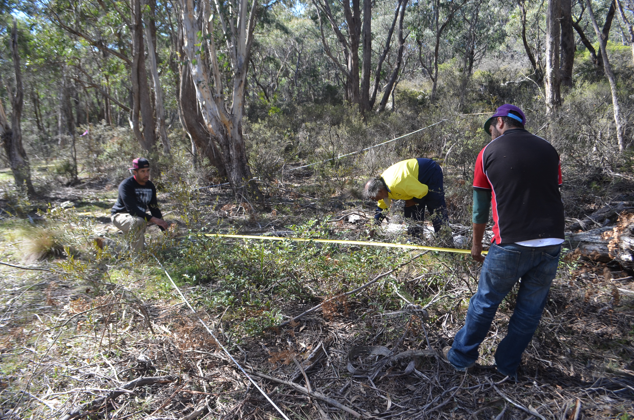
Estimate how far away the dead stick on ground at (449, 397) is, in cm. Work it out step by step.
Opposite edges: (425, 414), (467, 373)
Real size ≈ 38.9 cm
Apparent size = √((467 - 425)² + (414 - 373)²) = 59 px
Focal length ≈ 360 px
Distance from the camera = focal length · real size / apparent size = 360 · 38.9 / 59 = 237.4 cm
